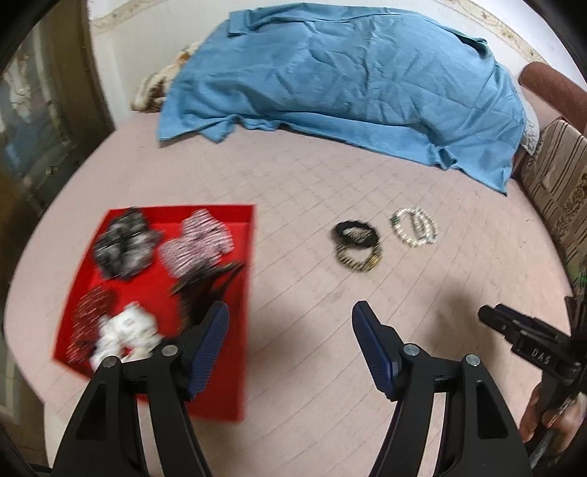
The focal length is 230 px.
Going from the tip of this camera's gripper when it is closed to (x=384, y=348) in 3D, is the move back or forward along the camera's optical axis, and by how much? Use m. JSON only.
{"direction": "back", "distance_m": 0.056}

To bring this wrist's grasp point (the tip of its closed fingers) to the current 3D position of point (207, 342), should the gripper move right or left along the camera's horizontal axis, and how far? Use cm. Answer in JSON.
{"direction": "left", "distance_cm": 3.4}

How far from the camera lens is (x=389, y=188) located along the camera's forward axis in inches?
13.77

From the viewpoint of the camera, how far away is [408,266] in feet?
0.86

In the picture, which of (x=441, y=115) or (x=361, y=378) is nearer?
(x=361, y=378)

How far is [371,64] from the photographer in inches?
13.22

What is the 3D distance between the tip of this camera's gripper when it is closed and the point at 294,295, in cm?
10.8

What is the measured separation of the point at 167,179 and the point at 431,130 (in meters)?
0.58

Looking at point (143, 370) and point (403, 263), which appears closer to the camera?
point (143, 370)

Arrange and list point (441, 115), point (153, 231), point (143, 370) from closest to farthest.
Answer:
1. point (143, 370)
2. point (153, 231)
3. point (441, 115)

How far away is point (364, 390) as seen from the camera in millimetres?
175

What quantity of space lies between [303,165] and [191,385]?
370 millimetres

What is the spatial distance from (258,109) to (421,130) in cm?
39.1

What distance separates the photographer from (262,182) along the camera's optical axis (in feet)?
1.13

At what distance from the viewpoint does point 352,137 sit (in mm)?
438

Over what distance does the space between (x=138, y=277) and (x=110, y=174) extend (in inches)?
12.99

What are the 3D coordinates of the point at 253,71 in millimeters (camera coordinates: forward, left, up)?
(385, 84, 388)

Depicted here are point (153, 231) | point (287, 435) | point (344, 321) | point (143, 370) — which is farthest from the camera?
point (153, 231)

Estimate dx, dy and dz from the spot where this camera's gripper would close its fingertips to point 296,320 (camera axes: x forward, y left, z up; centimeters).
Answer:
(9.0, -0.6, -4.0)

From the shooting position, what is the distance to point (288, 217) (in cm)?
30.3

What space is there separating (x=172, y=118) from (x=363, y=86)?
453mm

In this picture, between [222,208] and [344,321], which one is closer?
[344,321]

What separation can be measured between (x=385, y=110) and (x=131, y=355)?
0.59 m

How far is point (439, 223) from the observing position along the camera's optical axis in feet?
1.02

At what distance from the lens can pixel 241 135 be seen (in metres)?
0.44

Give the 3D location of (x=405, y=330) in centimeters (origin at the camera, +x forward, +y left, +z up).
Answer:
(21.4, -12.6, -9.3)

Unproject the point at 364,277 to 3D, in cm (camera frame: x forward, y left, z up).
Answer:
(25.3, -8.6, -3.7)
